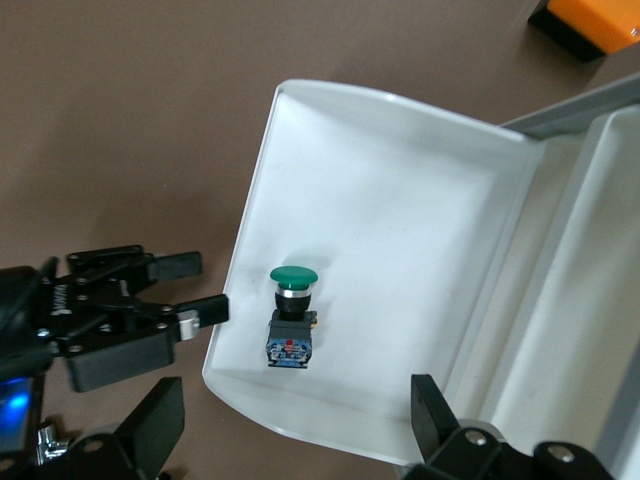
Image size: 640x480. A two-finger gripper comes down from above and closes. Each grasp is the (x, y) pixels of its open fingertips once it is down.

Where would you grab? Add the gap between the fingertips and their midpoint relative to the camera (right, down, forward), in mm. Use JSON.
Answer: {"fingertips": [[259, 310], [329, 313]], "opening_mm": 59, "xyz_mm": [-24, 60, 330]}

